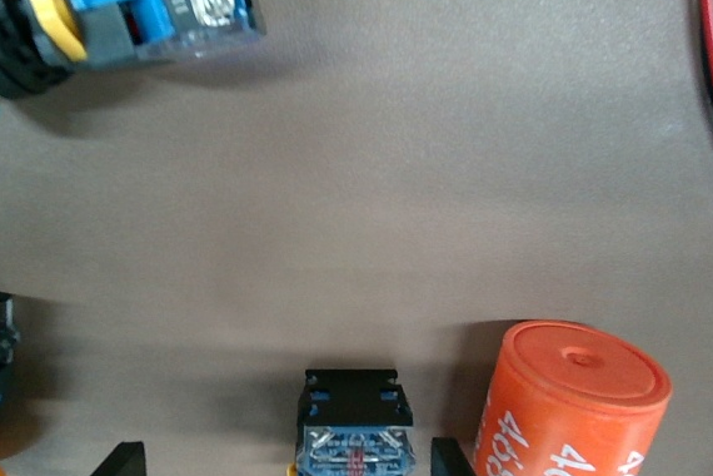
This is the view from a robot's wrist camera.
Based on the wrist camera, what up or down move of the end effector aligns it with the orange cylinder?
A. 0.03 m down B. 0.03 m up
B.
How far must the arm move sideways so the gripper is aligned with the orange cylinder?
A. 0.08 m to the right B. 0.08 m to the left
A.
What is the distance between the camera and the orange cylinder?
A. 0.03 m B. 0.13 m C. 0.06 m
B.
